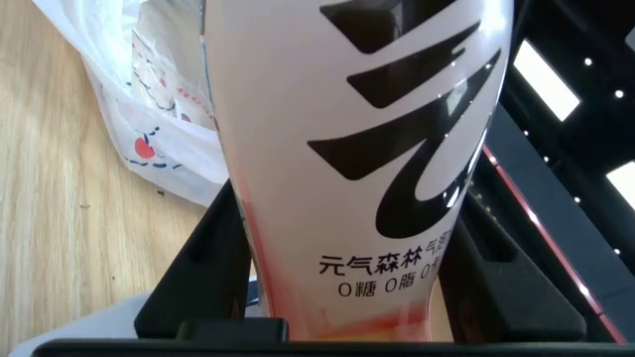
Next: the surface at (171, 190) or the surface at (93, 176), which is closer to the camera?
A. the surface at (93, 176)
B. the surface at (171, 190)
A.

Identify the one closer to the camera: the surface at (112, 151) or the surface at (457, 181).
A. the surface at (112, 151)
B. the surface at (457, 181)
B.

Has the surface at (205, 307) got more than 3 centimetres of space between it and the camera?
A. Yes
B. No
A.

